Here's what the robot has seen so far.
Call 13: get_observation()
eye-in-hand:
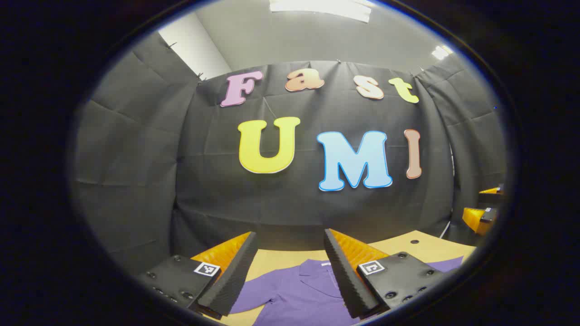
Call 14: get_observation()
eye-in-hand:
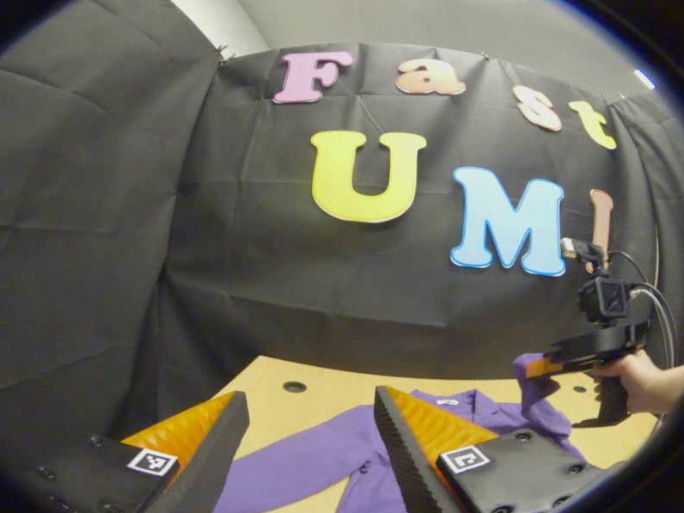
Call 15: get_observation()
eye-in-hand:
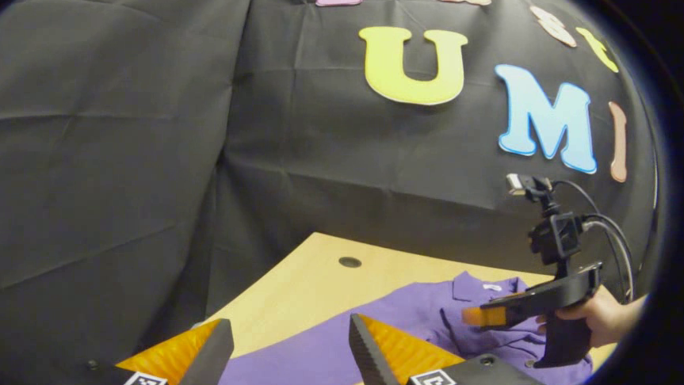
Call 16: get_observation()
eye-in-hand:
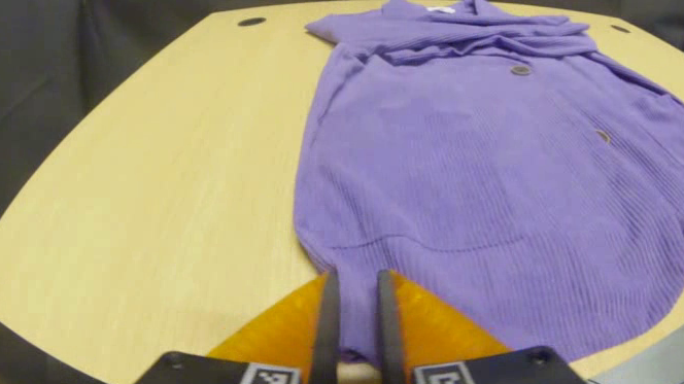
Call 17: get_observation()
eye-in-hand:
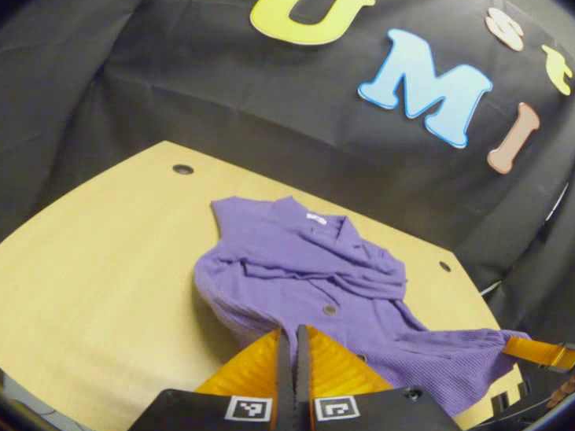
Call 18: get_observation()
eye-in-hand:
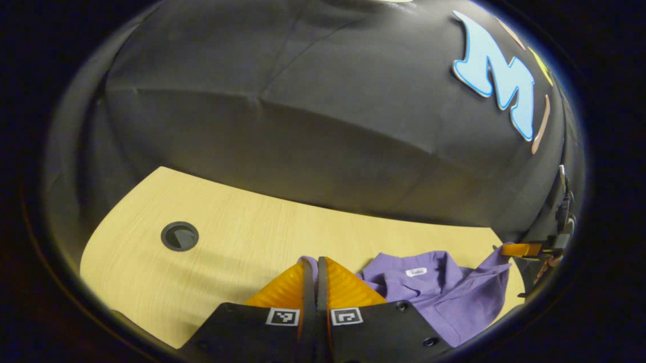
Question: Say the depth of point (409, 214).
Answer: Depth: 0.475 m.

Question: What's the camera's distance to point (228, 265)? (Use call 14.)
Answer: About 0.611 m from the camera.

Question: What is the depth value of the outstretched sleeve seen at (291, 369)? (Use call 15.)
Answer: About 0.223 m.

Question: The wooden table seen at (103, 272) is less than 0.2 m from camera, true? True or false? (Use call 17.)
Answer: False

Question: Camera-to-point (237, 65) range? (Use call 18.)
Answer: About 0.234 m from the camera.

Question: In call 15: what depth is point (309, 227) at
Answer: It's about 0.641 m away.

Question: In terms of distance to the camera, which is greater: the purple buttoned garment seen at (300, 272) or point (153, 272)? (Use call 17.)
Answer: The purple buttoned garment seen at (300, 272) is further.

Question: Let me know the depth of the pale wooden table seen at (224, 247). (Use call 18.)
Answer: Maybe 0.233 m.

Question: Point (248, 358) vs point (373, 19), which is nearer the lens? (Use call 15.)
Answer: Point (248, 358) is the nearer one.

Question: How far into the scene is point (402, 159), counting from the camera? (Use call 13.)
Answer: Roughly 0.455 m from the viewpoint.

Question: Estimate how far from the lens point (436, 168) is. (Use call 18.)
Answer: Its depth is about 0.362 m.

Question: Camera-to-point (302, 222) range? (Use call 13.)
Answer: 0.473 m, roughly.

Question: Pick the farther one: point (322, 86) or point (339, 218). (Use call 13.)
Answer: Point (322, 86) is deeper.

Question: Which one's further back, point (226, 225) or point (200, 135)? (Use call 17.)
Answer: I'd go with point (200, 135).

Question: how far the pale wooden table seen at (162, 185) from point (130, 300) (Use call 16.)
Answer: Somewhere around 0.119 m.

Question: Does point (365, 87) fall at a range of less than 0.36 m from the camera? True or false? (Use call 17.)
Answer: False

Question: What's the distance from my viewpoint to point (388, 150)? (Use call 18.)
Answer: Estimated at 0.349 m.

